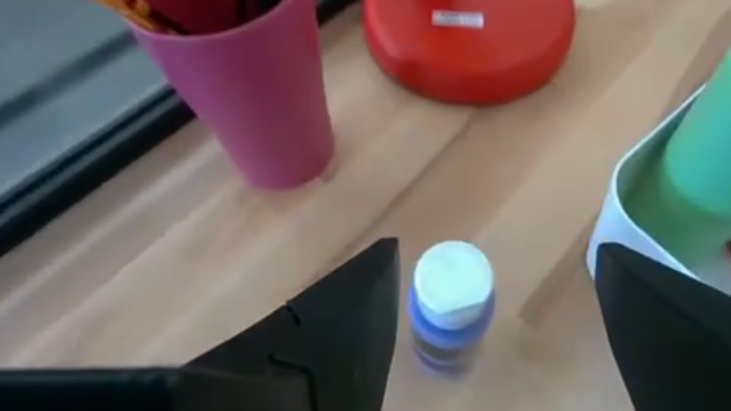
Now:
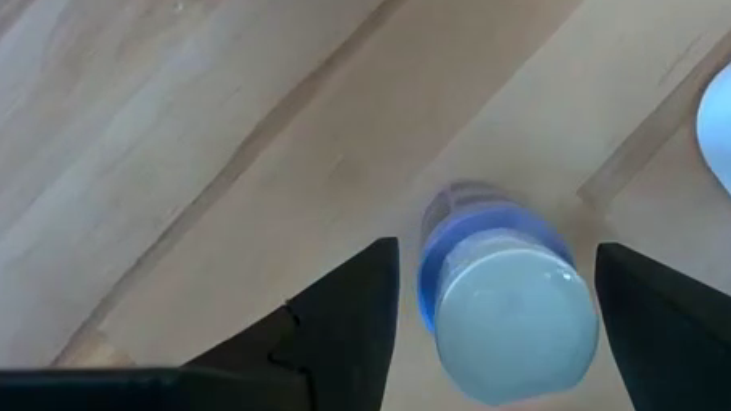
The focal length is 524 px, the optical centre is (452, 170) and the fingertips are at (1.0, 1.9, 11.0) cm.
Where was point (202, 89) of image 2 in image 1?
[274, 262]
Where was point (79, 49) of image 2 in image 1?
[203, 244]
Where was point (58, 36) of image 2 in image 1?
[192, 237]
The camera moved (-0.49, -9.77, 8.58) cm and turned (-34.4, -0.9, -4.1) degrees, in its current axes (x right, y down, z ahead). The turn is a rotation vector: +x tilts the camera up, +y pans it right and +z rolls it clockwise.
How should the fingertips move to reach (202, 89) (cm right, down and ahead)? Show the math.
Match in image 1: (274, 262)
Lens distortion: small
With the camera's turn undone = (274, 262) rotated by (34.4, 0.9, 4.1) degrees = (273, -82)
Shift in y = -82 − 89 = -171 px
Pixels from centre = -82 − 170 = -252 px
Depth = (focal length × move down − pixels from centre × move ahead) / shift = (524 × (-9.77) − (-252) × 8.58) / (-171) = (-5119.48 − (-2162.16)) / (-171) = -2957.32 / (-171) = 17.3 cm
Right of the camera = (x − centre x) × depth / focal length = (202 − 452) × 17.3 / 524 = -8.3 cm
Down from the camera = (y − centre y) × depth / focal length = (89 − 170) × 17.3 / 524 = -2.7 cm
Offset = (right, down, depth) − fingertips = (-8.3, -2.7, 17.3) − (1.0, 1.9, 11.0) = (-9.3, -4.6, 6.3) cm
If I closed now, would that point be between the fingertips? no
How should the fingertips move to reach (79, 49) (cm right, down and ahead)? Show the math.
Match in image 1: (203, 244)
Lens distortion: small
With the camera's turn undone = (203, 244) rotated by (34.4, 0.9, 4.1) degrees = (192, -110)
Shift in y = -110 − 49 = -159 px
Pixels from centre = -110 − 170 = -280 px
Depth = (focal length × move down − pixels from centre × move ahead) / shift = (524 × (-9.77) − (-280) × 8.58) / (-159) = (-5119.48 − (-2402.4)) / (-159) = -2717.08 / (-159) = 17.1 cm
Right of the camera = (x − centre x) × depth / focal length = (79 − 452) × 17.1 / 524 = -12.2 cm
Down from the camera = (y − centre y) × depth / focal length = (49 − 170) × 17.1 / 524 = -3.9 cm
Offset = (right, down, depth) − fingertips = (-12.2, -3.9, 17.1) − (1.0, 1.9, 11.0) = (-13.2, -5.8, 6.1) cm
If I closed now, would that point be between the fingertips? no
